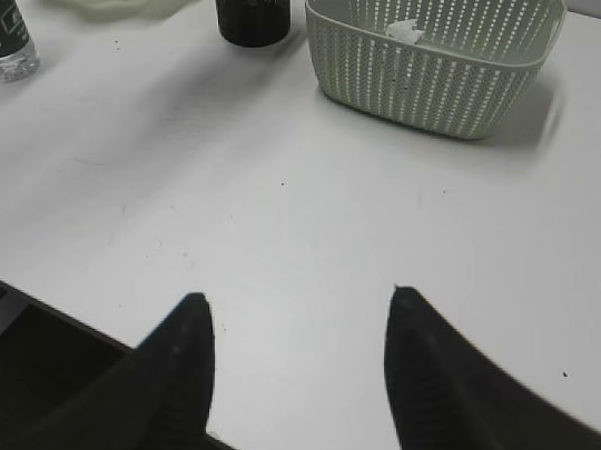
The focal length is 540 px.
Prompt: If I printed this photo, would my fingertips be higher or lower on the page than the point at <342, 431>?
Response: higher

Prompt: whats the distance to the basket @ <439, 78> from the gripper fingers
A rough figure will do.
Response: 36 cm

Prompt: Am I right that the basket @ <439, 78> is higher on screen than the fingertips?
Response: yes

